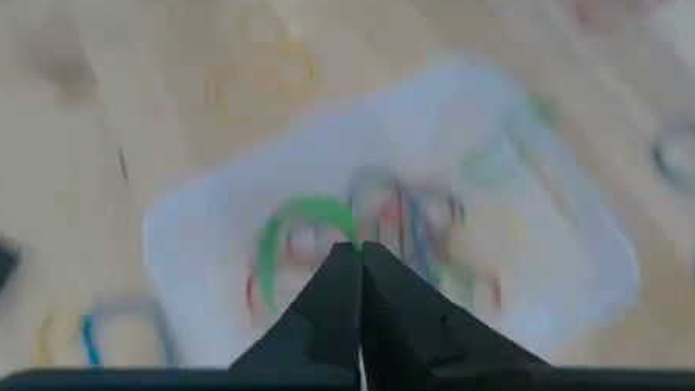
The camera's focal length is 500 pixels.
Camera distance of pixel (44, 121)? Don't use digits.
thirty-three centimetres
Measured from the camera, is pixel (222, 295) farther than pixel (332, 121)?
no
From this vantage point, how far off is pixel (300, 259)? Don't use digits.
thirty centimetres
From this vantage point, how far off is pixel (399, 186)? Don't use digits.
thirty-three centimetres
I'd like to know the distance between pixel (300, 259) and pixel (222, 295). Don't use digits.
five centimetres
